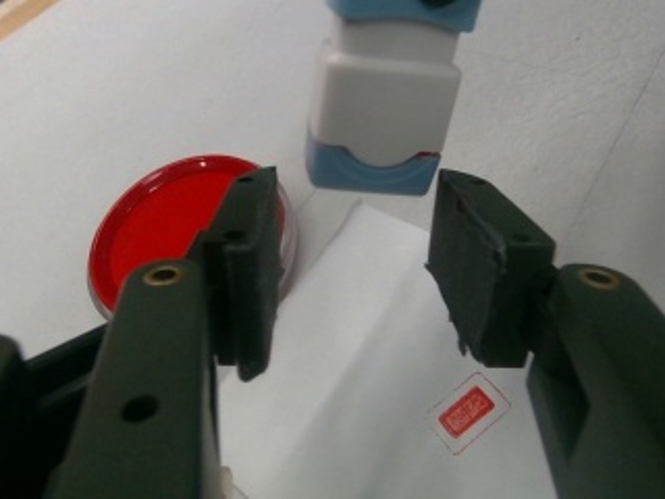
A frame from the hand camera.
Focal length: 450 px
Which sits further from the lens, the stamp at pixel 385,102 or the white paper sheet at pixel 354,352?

white paper sheet

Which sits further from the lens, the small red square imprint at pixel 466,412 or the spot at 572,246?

spot at 572,246

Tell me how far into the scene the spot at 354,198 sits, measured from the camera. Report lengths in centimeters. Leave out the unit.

17.6

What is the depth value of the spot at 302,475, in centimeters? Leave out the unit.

12.4

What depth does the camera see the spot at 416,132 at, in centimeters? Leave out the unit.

10.0

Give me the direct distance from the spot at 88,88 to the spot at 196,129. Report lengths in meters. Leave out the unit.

0.093

